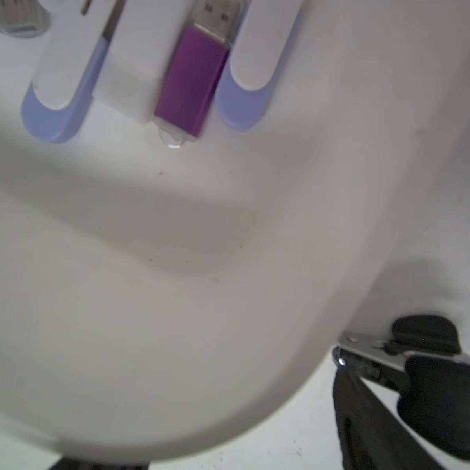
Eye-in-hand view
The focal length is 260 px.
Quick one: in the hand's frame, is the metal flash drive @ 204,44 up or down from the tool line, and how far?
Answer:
10.2 centimeters up
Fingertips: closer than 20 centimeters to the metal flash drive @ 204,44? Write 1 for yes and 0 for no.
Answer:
1
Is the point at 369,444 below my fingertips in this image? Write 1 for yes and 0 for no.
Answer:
1
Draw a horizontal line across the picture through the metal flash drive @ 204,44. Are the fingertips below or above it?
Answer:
below
